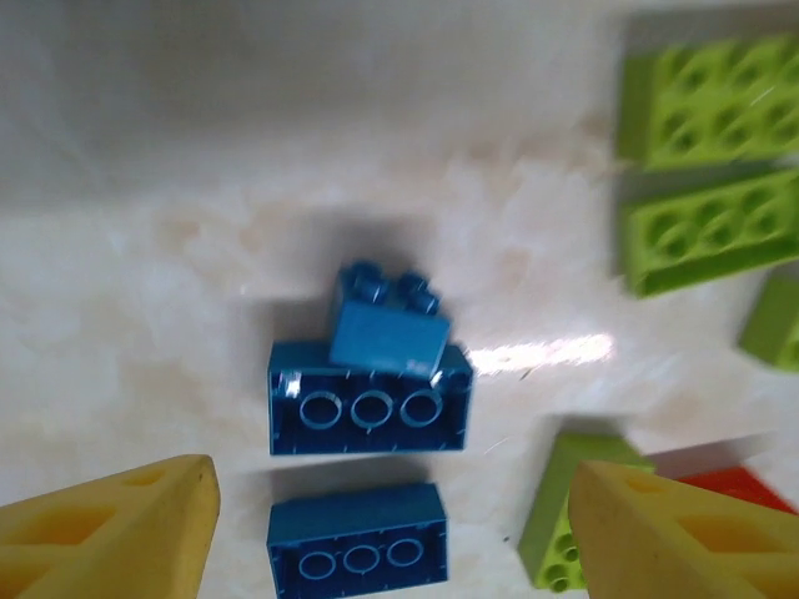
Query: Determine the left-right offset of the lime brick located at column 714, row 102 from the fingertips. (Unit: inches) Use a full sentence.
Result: Measured sideways from the fingers, the position of the lime brick located at column 714, row 102 is 4 inches to the right.
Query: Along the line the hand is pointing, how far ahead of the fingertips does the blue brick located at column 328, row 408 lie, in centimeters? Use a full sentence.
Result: Counting only the direction the gripper points, the blue brick located at column 328, row 408 is ahead of the jaw tips by 6 centimeters.
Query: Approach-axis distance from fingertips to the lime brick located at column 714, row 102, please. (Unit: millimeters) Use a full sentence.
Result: Along the tool axis, the lime brick located at column 714, row 102 sits beyond the tool tip by 79 millimeters.
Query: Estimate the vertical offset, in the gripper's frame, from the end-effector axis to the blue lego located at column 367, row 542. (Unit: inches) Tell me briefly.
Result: Move the gripper 3 inches down.
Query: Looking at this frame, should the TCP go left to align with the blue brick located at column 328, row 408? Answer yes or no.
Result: Yes
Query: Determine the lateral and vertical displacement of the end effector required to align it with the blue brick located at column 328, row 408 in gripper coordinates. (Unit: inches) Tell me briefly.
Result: Move 1 inch to the left and 1 inch down.
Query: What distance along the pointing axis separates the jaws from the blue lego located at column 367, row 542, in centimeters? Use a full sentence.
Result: The fingertips would draw even with the blue lego located at column 367, row 542 after a forward move of 5 centimeters.
